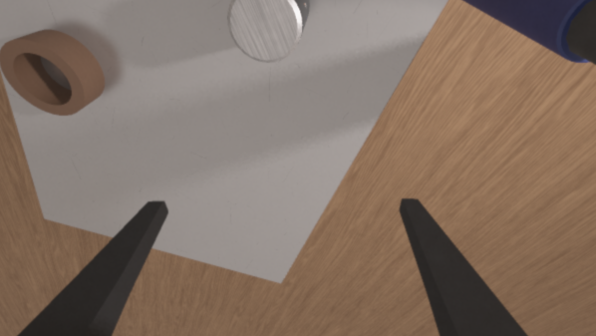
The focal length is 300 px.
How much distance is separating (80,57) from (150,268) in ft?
7.163

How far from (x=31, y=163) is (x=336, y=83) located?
2.001 feet

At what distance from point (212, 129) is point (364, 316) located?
2.351 metres

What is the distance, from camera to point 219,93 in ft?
1.523

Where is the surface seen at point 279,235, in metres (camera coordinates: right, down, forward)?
(-0.040, 0.148, 0.663)

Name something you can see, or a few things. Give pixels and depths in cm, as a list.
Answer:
- can (268, 20): 28.9 cm

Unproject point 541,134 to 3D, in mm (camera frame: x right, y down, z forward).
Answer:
(1044, -146, 1267)

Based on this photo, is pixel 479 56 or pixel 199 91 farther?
pixel 479 56

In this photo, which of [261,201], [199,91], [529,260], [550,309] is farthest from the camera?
[550,309]

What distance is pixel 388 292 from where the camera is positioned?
214.4 centimetres

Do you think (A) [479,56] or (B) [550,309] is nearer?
(A) [479,56]

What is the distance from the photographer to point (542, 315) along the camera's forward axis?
2.130 meters

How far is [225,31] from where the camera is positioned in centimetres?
40.6

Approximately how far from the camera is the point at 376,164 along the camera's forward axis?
57.33 inches

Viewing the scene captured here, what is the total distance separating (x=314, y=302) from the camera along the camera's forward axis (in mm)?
2332

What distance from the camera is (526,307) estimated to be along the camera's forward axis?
6.848ft

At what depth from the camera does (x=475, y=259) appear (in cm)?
182.4

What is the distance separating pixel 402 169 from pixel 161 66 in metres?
1.248
